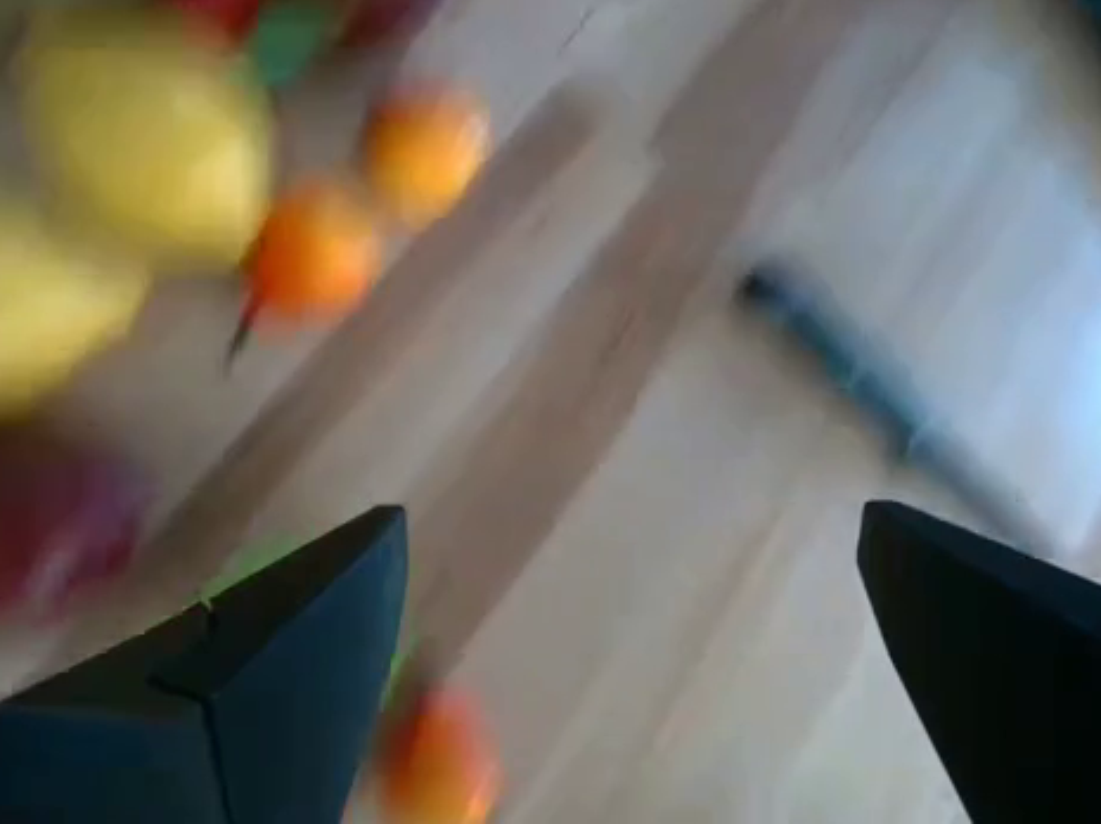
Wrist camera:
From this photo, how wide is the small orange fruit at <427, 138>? 3.5 centimetres
